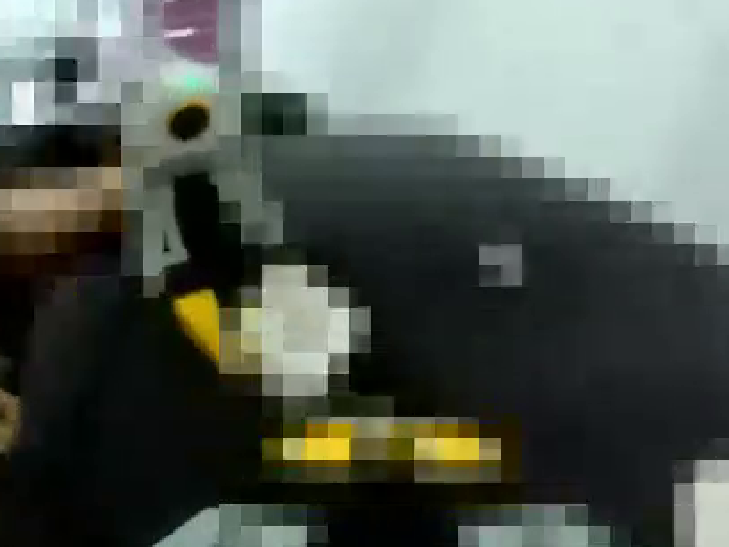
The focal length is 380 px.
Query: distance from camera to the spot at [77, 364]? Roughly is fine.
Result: About 16 cm.
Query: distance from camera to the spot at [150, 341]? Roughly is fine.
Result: About 19 cm.
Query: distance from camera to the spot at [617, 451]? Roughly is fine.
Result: About 13 cm.
